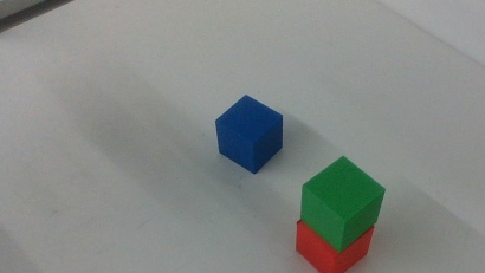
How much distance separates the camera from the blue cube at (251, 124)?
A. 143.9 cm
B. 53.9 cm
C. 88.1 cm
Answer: B
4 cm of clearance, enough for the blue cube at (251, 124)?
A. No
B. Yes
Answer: A
